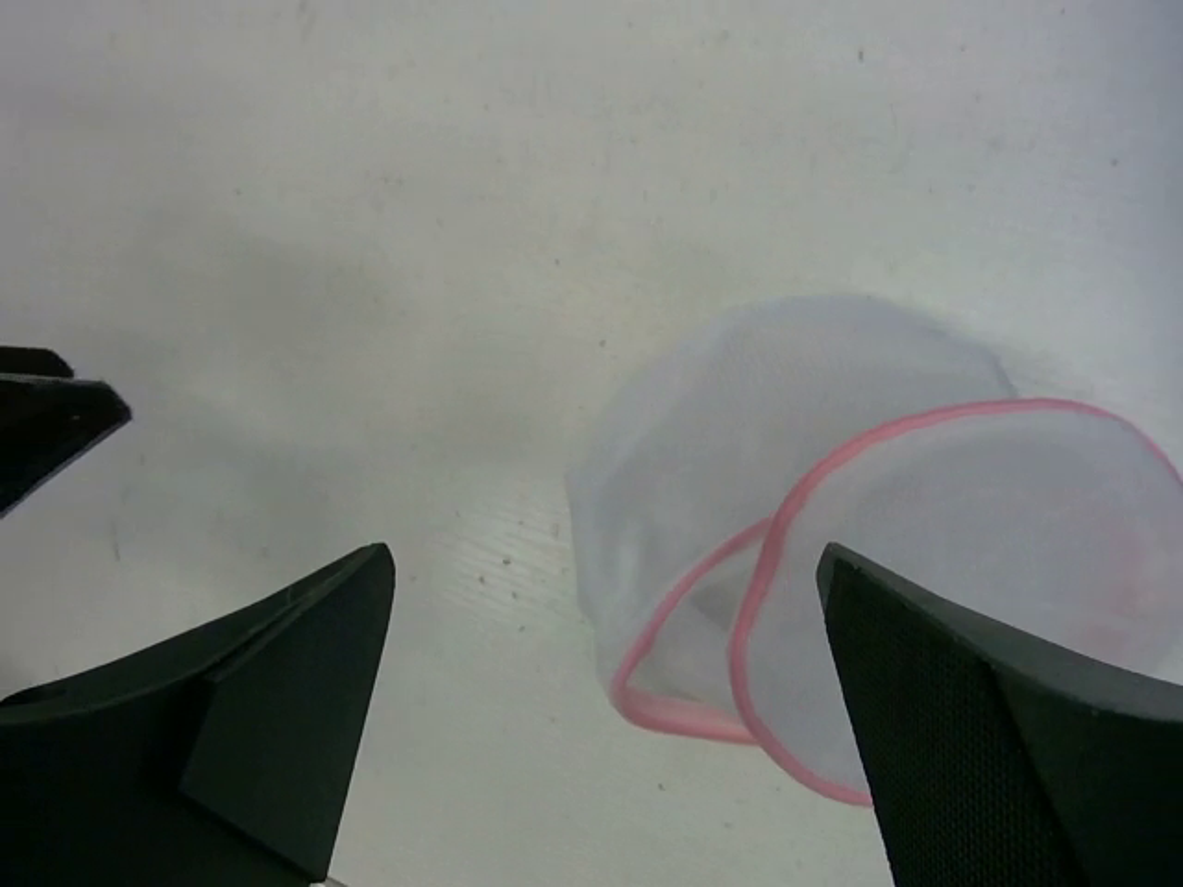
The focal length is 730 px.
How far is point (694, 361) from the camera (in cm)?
32.0
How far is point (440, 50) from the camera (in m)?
0.347
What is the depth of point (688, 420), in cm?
32.1
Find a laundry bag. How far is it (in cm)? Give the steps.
Position in the image: (814, 453)
Edges: (598, 645), (1117, 415)
Size in the image = sqrt((1117 - 598)**2 + (645 - 415)**2) = 568 px
Real size ~ 23.3 cm
Distance from the camera = focal length * real size / size in the image = 730 * 23.3 / 568 = 29.9 cm
